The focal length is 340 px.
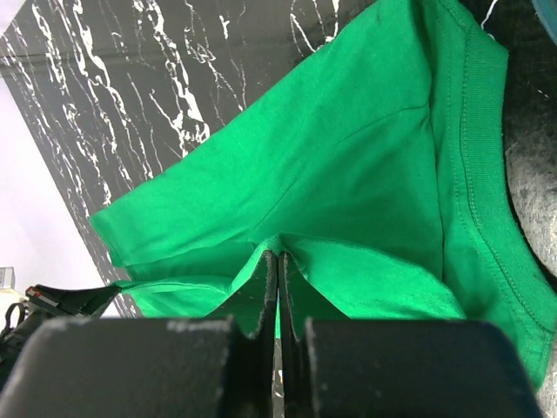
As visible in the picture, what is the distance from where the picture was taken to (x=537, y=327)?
7.61 inches

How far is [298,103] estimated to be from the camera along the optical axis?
9.13 inches

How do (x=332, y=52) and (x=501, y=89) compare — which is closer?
(x=501, y=89)

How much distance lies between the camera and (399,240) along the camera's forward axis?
0.23 meters

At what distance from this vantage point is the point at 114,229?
54.5 cm

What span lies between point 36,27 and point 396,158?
511 mm

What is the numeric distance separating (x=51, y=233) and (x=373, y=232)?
0.73 m

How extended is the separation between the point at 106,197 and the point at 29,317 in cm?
20.2

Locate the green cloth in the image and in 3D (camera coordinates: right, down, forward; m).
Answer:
(331, 157), at (0.034, -0.038, 0.234)

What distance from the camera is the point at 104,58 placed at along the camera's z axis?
1.230ft

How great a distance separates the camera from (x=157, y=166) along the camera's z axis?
40.1cm

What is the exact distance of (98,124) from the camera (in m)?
0.45

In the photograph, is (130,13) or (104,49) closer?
(130,13)

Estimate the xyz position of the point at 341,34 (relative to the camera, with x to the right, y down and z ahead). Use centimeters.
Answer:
(3.4, -10.2, 19.4)

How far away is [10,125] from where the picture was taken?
65.4 centimetres

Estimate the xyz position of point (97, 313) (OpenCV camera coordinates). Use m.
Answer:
(-0.294, 0.159, 0.537)

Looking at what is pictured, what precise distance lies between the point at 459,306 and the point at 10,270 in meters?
0.61

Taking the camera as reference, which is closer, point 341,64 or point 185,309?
point 341,64
